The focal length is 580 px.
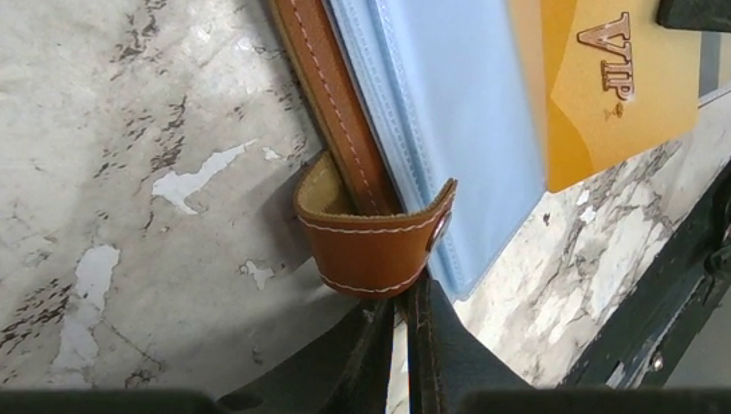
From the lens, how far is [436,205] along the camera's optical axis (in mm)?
117

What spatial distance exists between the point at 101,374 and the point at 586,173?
5.48 inches

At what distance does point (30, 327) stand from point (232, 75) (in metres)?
0.053

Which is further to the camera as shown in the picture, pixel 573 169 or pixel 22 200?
pixel 573 169

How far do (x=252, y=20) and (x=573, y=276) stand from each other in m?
0.171

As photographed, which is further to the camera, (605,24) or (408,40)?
(605,24)

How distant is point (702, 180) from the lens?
0.306 metres

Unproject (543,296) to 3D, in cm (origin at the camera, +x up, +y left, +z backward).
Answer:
(-3.4, -6.8, -21.5)

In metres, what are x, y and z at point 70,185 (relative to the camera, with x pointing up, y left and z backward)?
(0.003, 0.045, -0.095)

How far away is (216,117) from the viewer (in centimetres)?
10.8

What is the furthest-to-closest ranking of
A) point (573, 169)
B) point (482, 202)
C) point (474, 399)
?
point (573, 169), point (482, 202), point (474, 399)

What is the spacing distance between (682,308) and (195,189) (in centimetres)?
32.8

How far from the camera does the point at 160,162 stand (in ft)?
0.340

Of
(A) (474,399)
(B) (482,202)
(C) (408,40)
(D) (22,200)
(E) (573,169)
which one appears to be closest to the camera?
(A) (474,399)

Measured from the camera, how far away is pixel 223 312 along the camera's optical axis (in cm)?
12.1

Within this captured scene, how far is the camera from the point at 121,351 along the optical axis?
109mm

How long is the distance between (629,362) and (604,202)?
0.123m

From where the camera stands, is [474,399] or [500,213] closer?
[474,399]

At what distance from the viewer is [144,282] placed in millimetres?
108

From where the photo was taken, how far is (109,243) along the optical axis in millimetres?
102

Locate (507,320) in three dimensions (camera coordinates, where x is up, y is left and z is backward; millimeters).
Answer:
(-40, -51, -201)

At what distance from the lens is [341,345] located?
0.322ft

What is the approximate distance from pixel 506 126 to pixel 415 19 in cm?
4.5
